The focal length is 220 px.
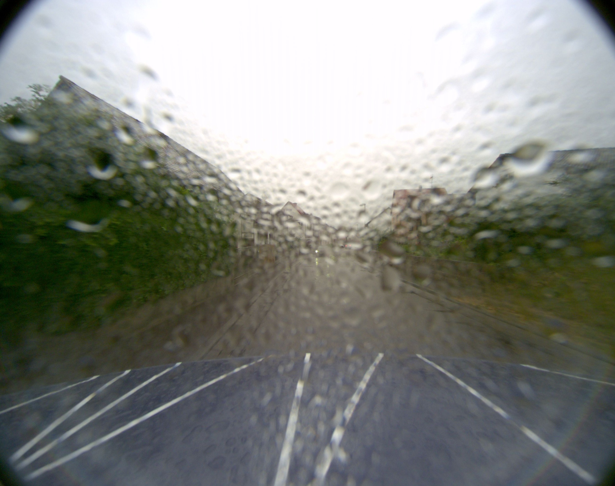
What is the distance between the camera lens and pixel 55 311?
8.38 feet

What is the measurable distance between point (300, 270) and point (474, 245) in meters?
9.03

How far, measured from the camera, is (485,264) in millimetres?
7013

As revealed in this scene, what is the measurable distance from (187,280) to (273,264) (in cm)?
1019

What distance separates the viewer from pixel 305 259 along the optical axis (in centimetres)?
2419

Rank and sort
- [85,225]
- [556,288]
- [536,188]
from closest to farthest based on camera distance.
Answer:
[85,225] → [556,288] → [536,188]

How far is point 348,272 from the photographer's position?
1281 cm

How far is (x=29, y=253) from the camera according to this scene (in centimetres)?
252

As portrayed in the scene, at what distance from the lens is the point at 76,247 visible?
2625mm

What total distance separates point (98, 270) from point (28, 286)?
610mm

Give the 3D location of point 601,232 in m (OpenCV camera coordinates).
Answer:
(8.42, -0.36, 6.20)

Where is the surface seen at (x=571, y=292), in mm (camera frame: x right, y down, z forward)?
(6163, 1097, 5056)

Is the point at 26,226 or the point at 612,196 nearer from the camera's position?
the point at 26,226

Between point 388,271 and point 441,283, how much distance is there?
4.35m

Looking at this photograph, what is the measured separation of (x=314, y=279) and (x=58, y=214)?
8.72 meters

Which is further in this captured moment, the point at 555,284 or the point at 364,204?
the point at 364,204

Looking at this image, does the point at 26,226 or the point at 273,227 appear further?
the point at 273,227

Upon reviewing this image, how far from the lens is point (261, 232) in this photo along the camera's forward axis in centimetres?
2175

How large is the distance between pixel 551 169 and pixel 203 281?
18.7m

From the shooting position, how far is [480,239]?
275 inches

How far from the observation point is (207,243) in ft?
18.3

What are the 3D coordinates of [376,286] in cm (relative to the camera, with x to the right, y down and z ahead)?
(276, 167, 883)

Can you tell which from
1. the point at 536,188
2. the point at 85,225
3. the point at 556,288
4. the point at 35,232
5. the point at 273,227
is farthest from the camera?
the point at 273,227
